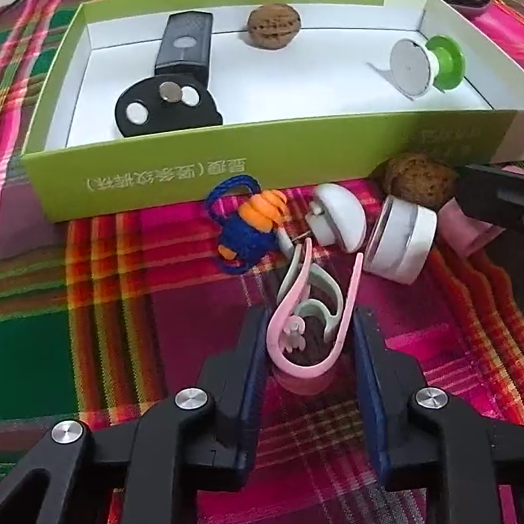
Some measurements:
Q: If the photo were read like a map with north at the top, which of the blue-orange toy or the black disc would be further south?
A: The blue-orange toy.
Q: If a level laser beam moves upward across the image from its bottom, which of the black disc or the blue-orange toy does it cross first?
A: The blue-orange toy.
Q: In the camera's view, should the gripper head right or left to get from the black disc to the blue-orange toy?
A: Right.
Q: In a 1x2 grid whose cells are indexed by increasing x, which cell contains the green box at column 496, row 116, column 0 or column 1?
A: Column 1.
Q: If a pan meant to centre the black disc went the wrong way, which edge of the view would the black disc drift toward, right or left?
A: Left.
